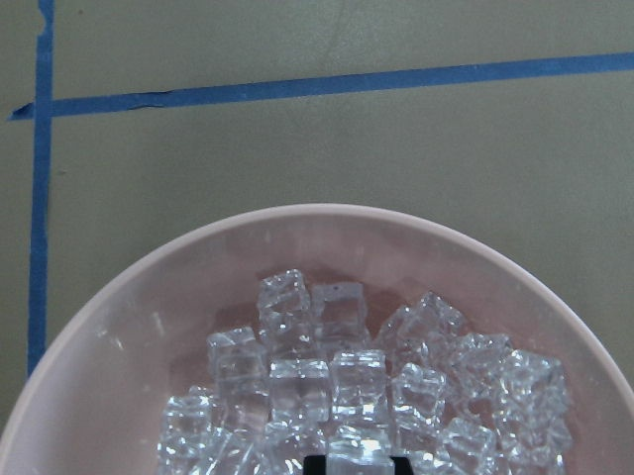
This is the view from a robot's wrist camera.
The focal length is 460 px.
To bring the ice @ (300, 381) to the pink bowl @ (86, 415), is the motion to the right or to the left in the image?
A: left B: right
A
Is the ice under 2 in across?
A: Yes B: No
A
